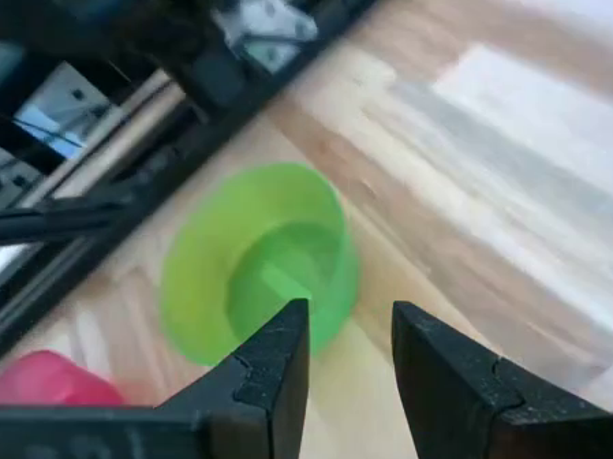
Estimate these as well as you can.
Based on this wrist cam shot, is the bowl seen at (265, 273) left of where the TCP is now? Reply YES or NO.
YES.
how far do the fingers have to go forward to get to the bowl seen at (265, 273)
Close to 0.161 m.
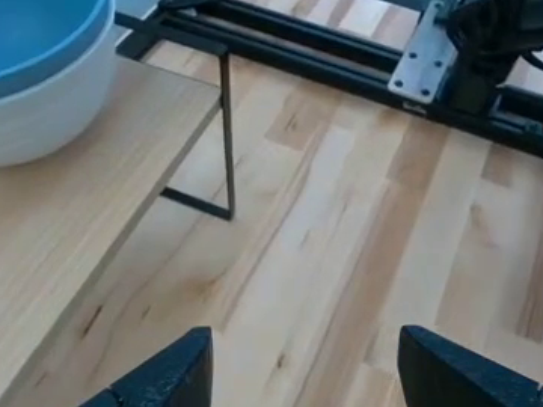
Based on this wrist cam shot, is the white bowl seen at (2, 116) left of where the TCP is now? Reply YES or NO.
YES.
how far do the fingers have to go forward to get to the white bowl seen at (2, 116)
Close to 0.140 m.
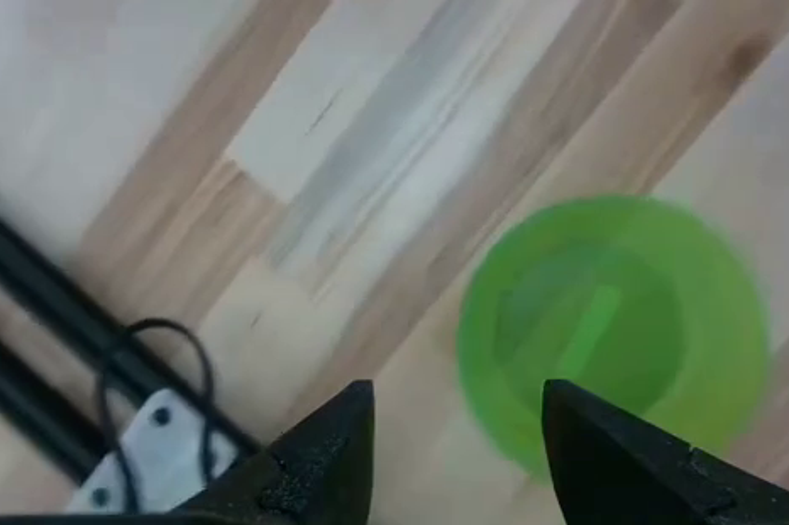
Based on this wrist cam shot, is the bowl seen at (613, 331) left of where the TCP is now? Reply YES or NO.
NO.
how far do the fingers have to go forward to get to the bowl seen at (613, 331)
Close to 0.152 m.
